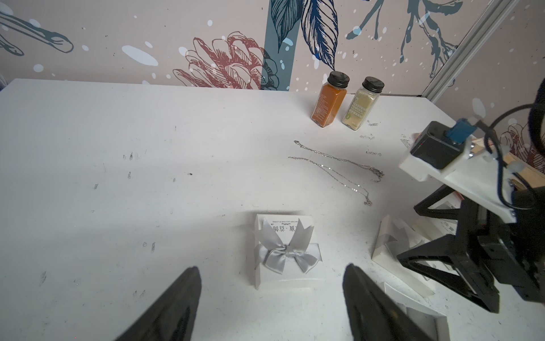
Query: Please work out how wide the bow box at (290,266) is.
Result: 7.7 cm
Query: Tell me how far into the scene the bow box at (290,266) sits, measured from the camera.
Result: 20.7 cm
